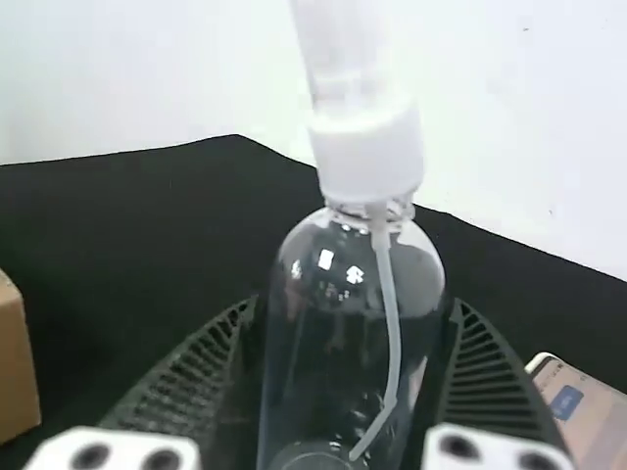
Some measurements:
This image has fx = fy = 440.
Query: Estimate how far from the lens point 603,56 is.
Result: 31.7 centimeters from the camera.
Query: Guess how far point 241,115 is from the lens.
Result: I'd estimate 50.5 centimeters.
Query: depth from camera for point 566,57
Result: About 33.0 centimeters from the camera.
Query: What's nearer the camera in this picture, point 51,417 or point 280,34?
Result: It's point 51,417.
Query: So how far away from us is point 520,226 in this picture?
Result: Somewhere near 38.1 centimeters.
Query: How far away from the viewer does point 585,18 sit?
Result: Its depth is about 31.6 centimeters.
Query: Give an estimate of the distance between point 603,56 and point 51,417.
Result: Around 39.1 centimeters, point to point.
